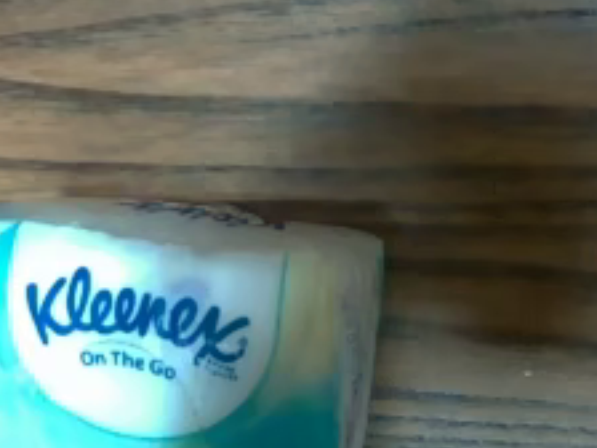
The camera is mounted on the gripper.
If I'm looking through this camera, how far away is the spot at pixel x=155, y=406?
About 10.1 centimetres.
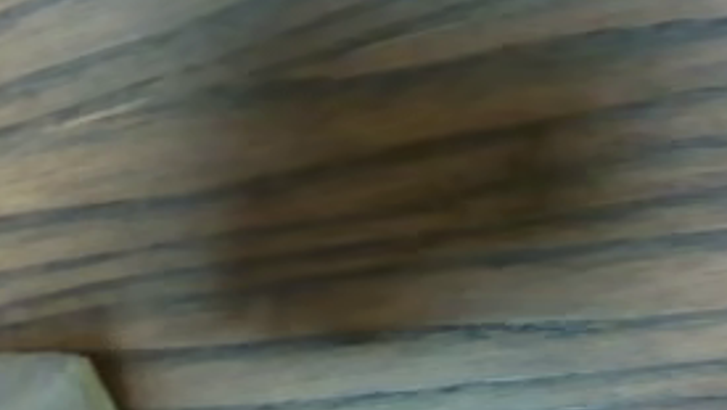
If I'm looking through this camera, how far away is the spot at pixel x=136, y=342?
About 12.1 centimetres.
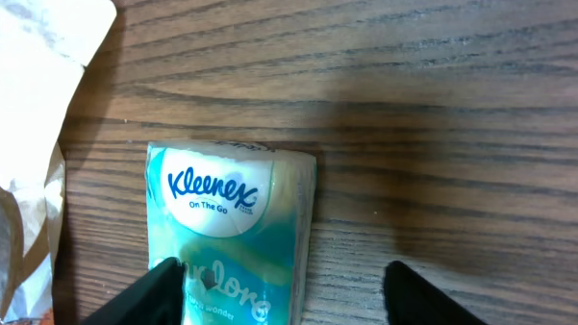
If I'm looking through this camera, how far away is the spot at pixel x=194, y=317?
About 9.7 centimetres.
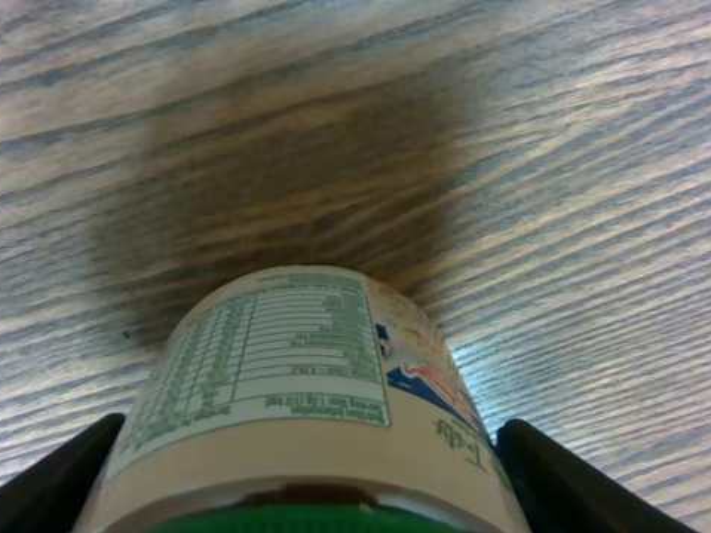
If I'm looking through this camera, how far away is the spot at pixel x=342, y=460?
About 5.8 centimetres.
